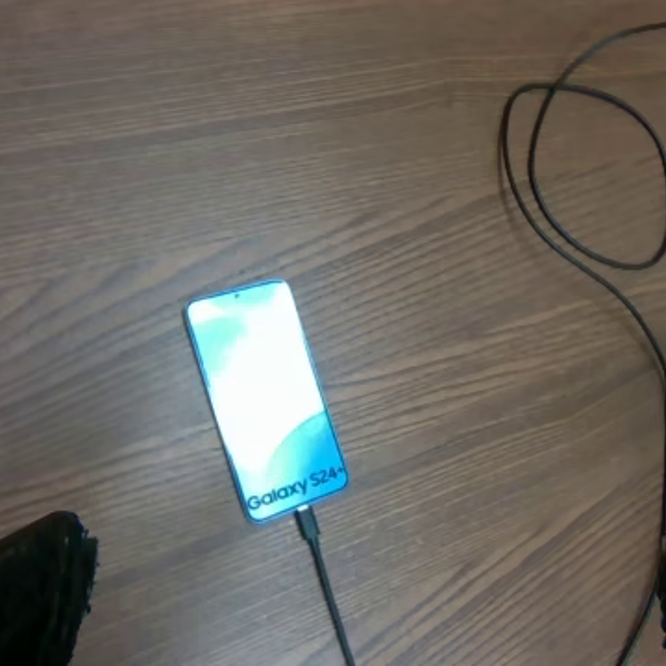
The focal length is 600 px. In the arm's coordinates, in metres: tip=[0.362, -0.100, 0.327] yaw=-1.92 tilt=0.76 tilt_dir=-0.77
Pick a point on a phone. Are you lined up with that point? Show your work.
Phone: at (246, 335)
Where the gripper would land if it went straight down: (200, 486)
Gap right in the image: about 0.023 m
Gap up in the image: about 0.102 m
Image right, in the arm's axes = (cos(yaw), sin(yaw)) = (cos(-1.92), sin(-1.92)) = (-0.342, -0.940)
Image up, in the arm's axes = (-sin(yaw), cos(yaw)) = (0.940, -0.342)
Move = gap right * image right + gap up * image up = 0.023 * (-0.342, -0.940) + 0.102 * (0.940, -0.342) = (0.088, -0.057) m
Target = tip + move = (0.362, -0.100) + (0.088, -0.057) = (0.450, -0.157) m
Distance to move = sqrt(0.088^2 + (-0.057)^2) = 0.105 m
Lined up (within 0.02 m)? 0.105 >= 0.02, so no
